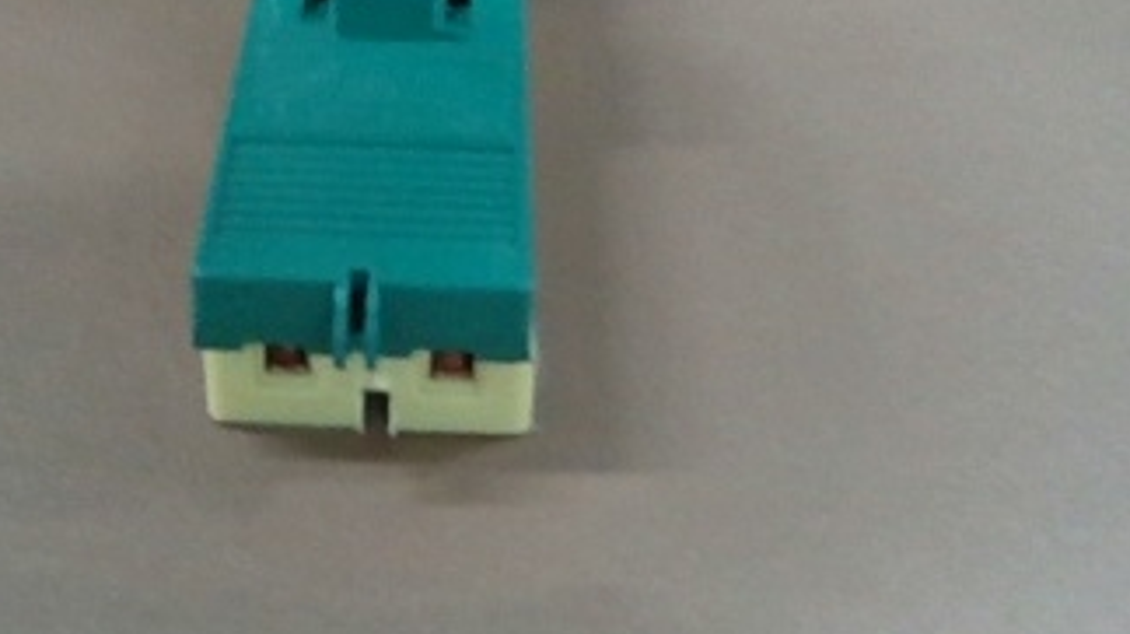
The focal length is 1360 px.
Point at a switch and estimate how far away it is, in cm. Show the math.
Pixel: (379, 176)
Edges: (236, 68), (530, 68)
Apparent size = 530 - 236 = 294 px
Real size ≈ 4.2 cm
Distance from the camera = focal length * real size / apparent size = 1360 * 4.2 / 294 = 19.4 cm
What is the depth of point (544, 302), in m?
0.202
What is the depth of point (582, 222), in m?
0.216
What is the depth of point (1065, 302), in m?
0.203
